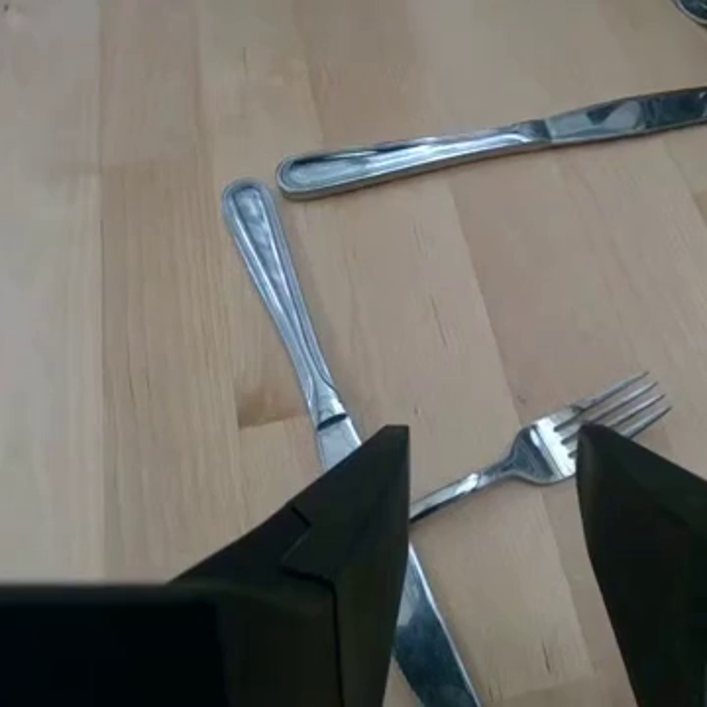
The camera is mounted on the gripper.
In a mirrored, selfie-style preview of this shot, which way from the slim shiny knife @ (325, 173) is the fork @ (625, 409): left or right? Left
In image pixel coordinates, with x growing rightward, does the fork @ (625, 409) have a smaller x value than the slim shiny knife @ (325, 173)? No
